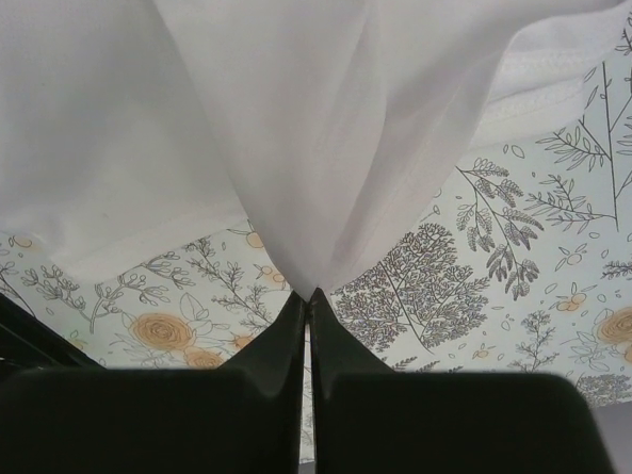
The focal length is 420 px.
Prompt: In the actual world, the spot at 278,284 is how far from the spot at 107,167? Round it.
Response: The distance is about 0.11 m.

Prompt: The spot at 258,299 is less than 0.3 m from camera, true? Write 1 for yes and 0 for no.
Response: 1

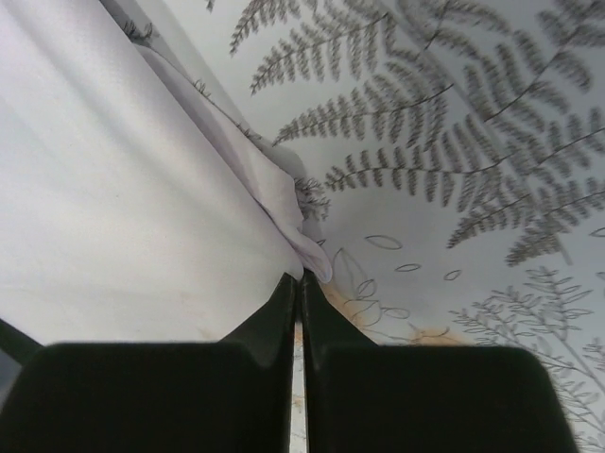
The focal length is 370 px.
Prompt: In the actual world, the spot at 198,38 is how far from the spot at 153,55? Round it.
Response: The distance is about 0.02 m.

Prompt: The spot at 274,100 is less than 0.051 m from camera, true? Write 1 for yes and 0 for no.
Response: 0

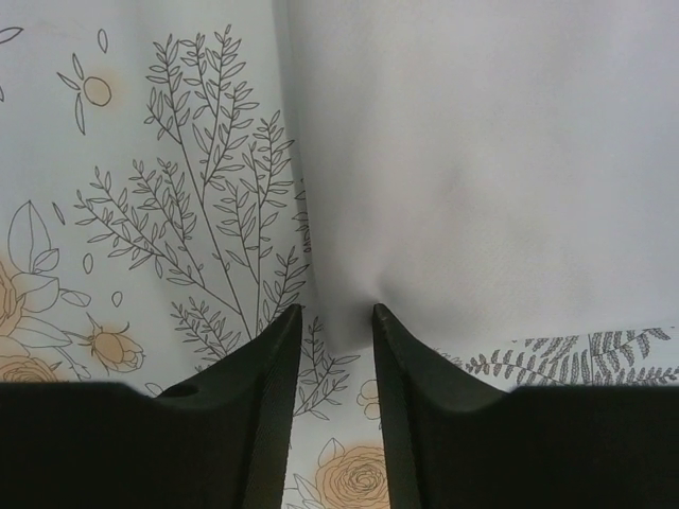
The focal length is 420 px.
Prompt: In the actual world, the spot at 163,492 is how far from the spot at 12,233? Round it.
Response: The distance is about 0.14 m.

Prompt: The spot at 422,233 is less than 0.2 m from camera, true? Write 1 for yes and 0 for no.
Response: 1

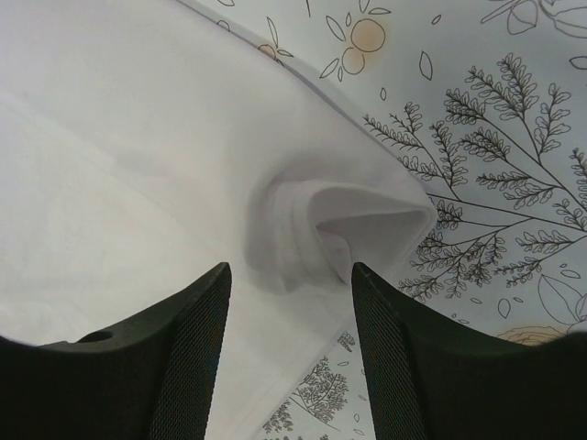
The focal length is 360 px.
Prompt: In the actual world, the spot at 125,113 is how far from the spot at 297,44? Round it.
Response: The distance is about 0.10 m.

Prompt: The spot at 136,214 is less than 0.15 m from camera, true? Write 1 for yes and 0 for no.
Response: 0

